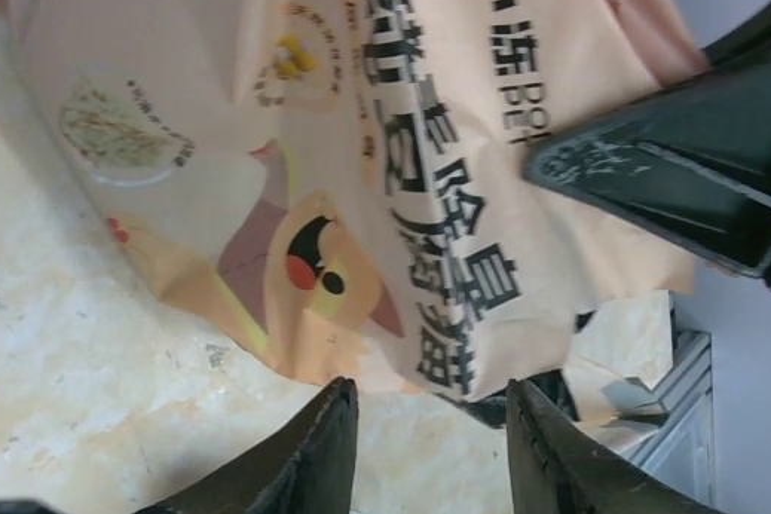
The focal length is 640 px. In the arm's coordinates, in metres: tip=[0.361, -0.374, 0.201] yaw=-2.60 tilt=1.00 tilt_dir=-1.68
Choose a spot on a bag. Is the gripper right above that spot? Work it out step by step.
Bag: pixel (404, 268)
Going straight down, the gripper lands at: (142, 315)
Error right in the image ~ 0.033 m
Error up in the image ~ 0.027 m
Image right, in the arm's axes = (cos(yaw), sin(yaw)) = (cos(-2.60), sin(-2.60)) = (-0.857, -0.516)
Image up, in the arm's axes = (-sin(yaw), cos(yaw)) = (0.516, -0.857)
Move = error right * image right + error up * image up = 0.033 * (-0.857, -0.516) + 0.027 * (0.516, -0.857) = (-0.014, -0.040) m
Goal = tip + move = (0.361, -0.374) + (-0.014, -0.040) = (0.347, -0.414) m
Distance to move = sqrt((-0.014)**2 + (-0.040)**2) = 0.042 m
Lined up (within 0.02 m)? 0.042 >= 0.02, so no
